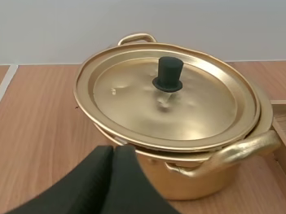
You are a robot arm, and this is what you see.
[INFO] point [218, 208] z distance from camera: 0.278 metres.
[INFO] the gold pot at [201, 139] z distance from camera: 0.240 metres.
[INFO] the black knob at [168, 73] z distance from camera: 0.277 metres.
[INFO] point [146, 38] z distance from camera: 0.366 metres.
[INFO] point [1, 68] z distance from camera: 0.472 metres.
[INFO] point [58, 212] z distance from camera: 0.070 metres.
